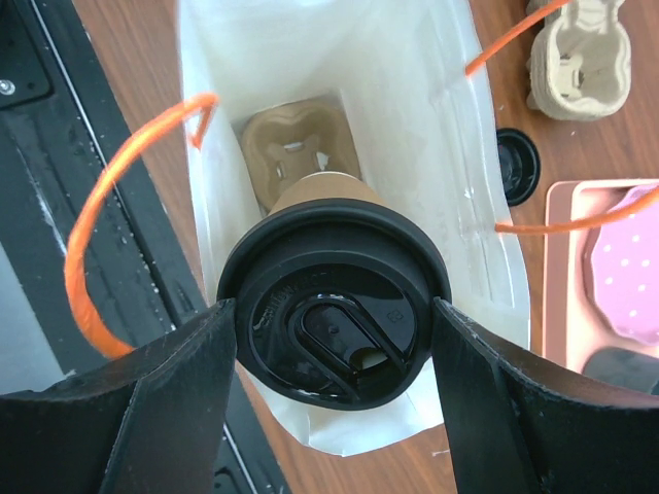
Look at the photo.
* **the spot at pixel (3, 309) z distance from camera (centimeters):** 37.8
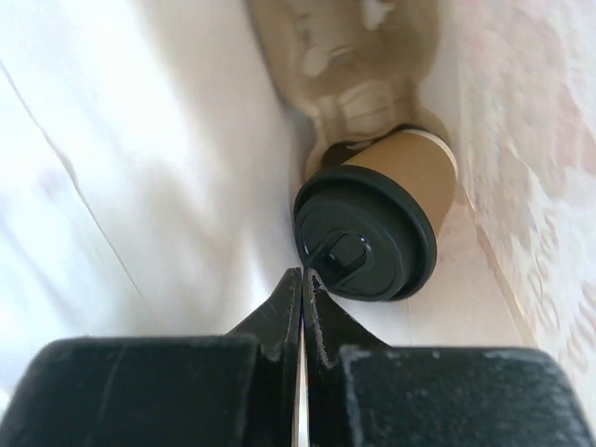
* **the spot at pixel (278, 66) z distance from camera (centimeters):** 26.5
